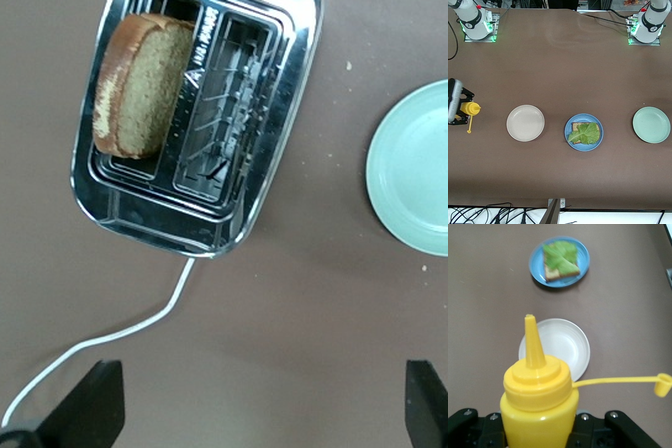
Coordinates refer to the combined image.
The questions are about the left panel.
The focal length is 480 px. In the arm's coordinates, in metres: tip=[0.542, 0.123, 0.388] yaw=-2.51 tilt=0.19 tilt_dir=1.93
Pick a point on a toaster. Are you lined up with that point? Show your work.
Toaster: pixel (268, 73)
Going straight down, the gripper lands at: (304, 151)
Gap right in the image ≈ -0.019 m
Gap up in the image ≈ 0.093 m
Image right, in the arm's axes = (cos(yaw), sin(yaw)) = (cos(-2.51), sin(-2.51)) = (-0.807, -0.590)
Image up, in the arm's axes = (-sin(yaw), cos(yaw)) = (0.590, -0.807)
Move = gap right × image right + gap up × image up = -0.019 × (-0.807, -0.590) + 0.093 × (0.590, -0.807) = (0.070, -0.064) m
Goal = tip + move = (0.542, 0.123) + (0.070, -0.064) = (0.612, 0.059) m
Length of the move = √(0.070² + (-0.064)²) = 0.095 m
Lined up (within 0.02 m)? 0.095 ≥ 0.02, so no
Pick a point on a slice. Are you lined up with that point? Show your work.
Slice: pixel (141, 87)
Going straight down, the gripper lands at: (304, 151)
Gap right in the image ≈ -0.106 m
Gap up in the image ≈ 0.086 m
Image right, in the arm's axes = (cos(yaw), sin(yaw)) = (cos(-2.51), sin(-2.51)) = (-0.807, -0.590)
Image up, in the arm's axes = (-sin(yaw), cos(yaw)) = (0.590, -0.807)
Move = gap right × image right + gap up × image up = -0.106 × (-0.807, -0.590) + 0.086 × (0.590, -0.807) = (0.136, -0.007) m
Goal = tip + move = (0.542, 0.123) + (0.136, -0.007) = (0.678, 0.116) m
Length of the move = √(0.136² + (-0.007)²) = 0.136 m
Lined up (within 0.02 m)? 0.136 ≥ 0.02, so no
